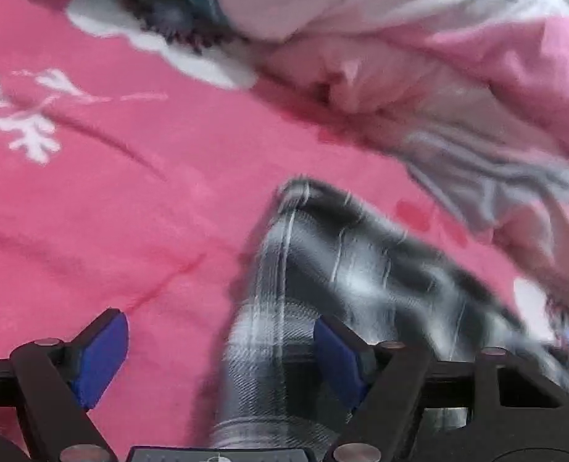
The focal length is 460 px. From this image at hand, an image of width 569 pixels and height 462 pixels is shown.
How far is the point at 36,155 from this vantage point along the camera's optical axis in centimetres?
18.8

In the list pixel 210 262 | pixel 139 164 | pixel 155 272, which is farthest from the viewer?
pixel 139 164

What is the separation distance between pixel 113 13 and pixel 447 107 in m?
0.335

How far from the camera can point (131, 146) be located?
0.768ft

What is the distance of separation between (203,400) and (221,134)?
0.203 metres

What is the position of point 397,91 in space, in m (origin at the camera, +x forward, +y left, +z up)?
(0.430, -0.113, 0.134)

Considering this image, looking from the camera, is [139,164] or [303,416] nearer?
[303,416]

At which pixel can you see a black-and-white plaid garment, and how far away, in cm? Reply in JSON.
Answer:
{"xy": [349, 283], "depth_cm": 22.6}

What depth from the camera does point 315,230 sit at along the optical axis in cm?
24.5

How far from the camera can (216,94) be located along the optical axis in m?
0.359

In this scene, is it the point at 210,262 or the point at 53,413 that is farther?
the point at 210,262

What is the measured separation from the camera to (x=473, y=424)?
6.7cm

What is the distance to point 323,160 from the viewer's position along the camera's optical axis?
374 mm

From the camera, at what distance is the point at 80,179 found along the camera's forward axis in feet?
0.641

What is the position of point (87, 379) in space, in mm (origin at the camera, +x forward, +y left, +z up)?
(96, 45, -35)

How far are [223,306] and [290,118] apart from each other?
0.258 meters

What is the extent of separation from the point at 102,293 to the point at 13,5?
10.46 inches

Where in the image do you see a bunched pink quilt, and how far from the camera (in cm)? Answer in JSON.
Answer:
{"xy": [434, 12], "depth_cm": 35.8}

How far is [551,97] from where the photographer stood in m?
0.418
